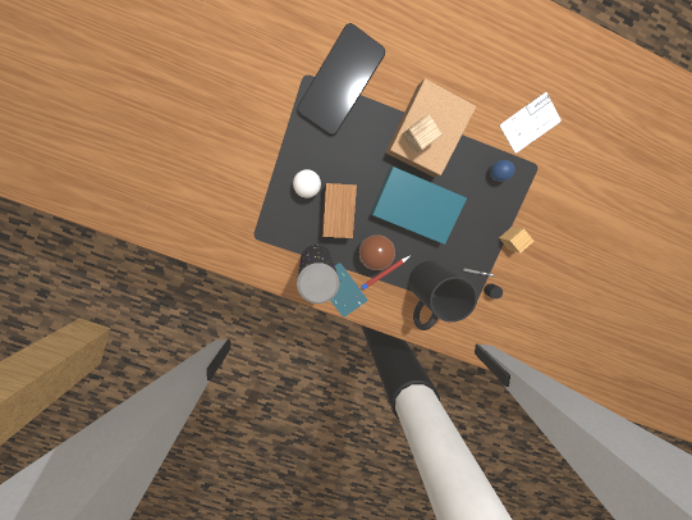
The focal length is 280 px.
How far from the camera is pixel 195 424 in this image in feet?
4.46

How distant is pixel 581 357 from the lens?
59.3 centimetres

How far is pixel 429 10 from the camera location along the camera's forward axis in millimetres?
414

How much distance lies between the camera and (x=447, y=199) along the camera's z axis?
0.46 meters

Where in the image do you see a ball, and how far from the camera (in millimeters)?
[376, 252], 434 millimeters

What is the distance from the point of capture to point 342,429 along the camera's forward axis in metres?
1.46

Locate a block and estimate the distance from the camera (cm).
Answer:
(339, 210), 43.4 cm

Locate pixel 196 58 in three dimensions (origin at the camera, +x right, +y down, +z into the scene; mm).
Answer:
(-225, -300, 385)

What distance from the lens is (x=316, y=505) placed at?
5.097 feet

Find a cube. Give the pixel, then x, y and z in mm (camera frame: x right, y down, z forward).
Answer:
(422, 133), at (101, -174, 392)

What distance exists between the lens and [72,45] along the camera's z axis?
358 millimetres

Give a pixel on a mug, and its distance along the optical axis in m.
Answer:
(447, 296), 0.501 m

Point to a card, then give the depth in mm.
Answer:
(347,293), 502 mm

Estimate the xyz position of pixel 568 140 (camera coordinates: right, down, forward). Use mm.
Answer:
(355, -197, 489)

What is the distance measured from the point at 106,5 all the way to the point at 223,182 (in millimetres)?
289

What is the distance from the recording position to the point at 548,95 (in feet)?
1.53

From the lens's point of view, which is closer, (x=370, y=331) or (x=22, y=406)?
(x=370, y=331)

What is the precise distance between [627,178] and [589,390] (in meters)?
0.40

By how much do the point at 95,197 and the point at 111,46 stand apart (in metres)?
0.22

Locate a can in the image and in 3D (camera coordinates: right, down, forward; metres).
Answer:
[317,276], at (-0.038, 0.018, 0.349)

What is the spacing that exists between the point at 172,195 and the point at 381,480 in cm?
173.7
